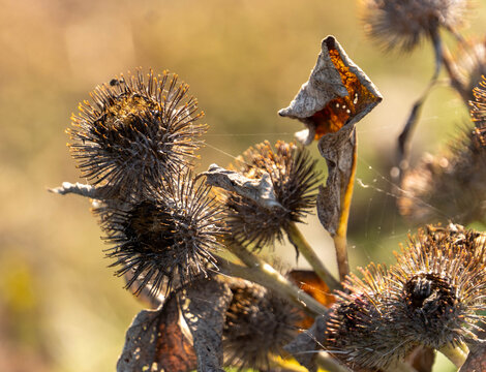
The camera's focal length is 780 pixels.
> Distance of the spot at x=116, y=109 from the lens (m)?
0.174 m
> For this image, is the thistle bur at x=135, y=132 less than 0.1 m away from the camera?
no
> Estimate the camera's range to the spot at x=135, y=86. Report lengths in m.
0.178 m
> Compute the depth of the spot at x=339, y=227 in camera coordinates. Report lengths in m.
0.177 m
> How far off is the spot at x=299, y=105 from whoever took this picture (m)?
0.164 m
